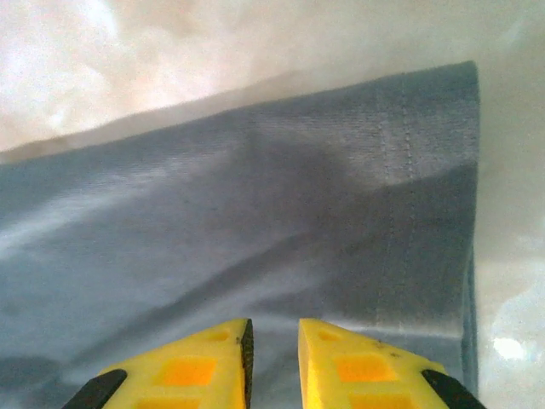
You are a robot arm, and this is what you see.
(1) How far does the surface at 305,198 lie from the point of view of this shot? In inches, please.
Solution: 4.2 in
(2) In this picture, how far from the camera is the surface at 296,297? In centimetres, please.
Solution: 11.6 cm
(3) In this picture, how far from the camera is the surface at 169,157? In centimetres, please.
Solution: 11.1 cm
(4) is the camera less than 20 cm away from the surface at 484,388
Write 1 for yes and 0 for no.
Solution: 1
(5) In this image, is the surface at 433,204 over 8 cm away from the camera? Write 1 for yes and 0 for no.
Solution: 1
